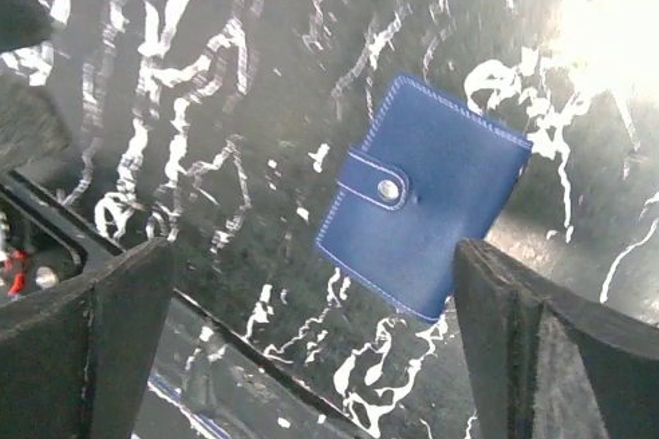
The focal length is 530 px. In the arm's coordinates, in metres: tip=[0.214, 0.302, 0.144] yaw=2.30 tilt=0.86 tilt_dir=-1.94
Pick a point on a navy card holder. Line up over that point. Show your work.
Navy card holder: pixel (430, 176)
Going straight down, the gripper lands at: (430, 195)
Error right in the image: about -0.001 m
Error up in the image: about 0.010 m
Image right, in the arm's axes = (cos(yaw), sin(yaw)) = (cos(2.30), sin(2.30)) = (-0.666, 0.746)
Image up, in the arm's axes = (-sin(yaw), cos(yaw)) = (-0.746, -0.666)
Move = error right * image right + error up * image up = -0.001 * (-0.666, 0.746) + 0.010 * (-0.746, -0.666) = (-0.007, -0.007) m
New position = tip + move = (0.214, 0.302) + (-0.007, -0.007) = (0.207, 0.295) m
Distance to move = sqrt((-0.007)^2 + (-0.007)^2) = 0.010 m
Lined up before the move (within 0.02 m)? 0.010 < 0.02, so yes
